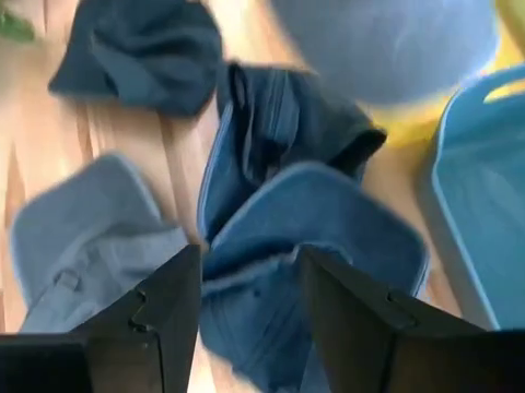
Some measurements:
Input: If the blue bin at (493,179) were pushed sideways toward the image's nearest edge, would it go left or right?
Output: right
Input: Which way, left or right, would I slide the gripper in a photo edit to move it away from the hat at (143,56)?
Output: right
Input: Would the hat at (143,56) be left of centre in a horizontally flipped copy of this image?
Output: no
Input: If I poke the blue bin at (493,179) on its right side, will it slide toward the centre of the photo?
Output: yes
